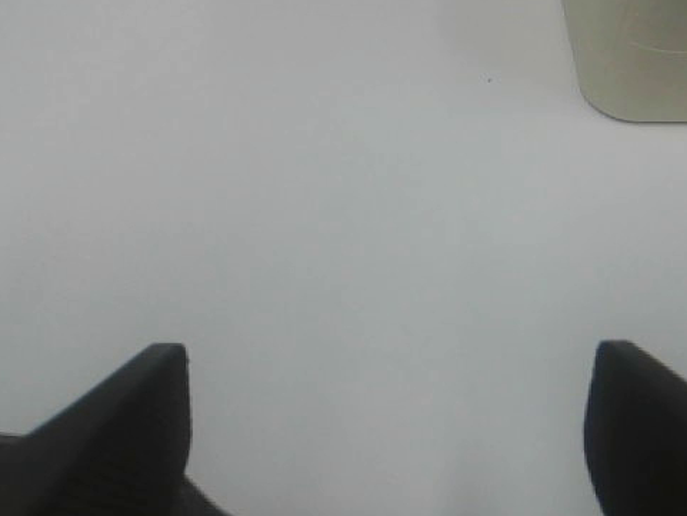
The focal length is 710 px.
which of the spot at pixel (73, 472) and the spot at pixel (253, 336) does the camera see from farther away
The spot at pixel (253, 336)
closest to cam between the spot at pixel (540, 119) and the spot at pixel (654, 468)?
The spot at pixel (654, 468)
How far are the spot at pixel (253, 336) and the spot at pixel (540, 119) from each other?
Approximately 0.204 meters
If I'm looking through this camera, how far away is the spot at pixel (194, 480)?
Approximately 0.326 meters
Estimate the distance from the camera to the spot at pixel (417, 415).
Approximately 0.330 meters
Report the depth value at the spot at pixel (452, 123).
Approximately 0.408 meters
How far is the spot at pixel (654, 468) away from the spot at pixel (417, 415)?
Approximately 0.239 meters
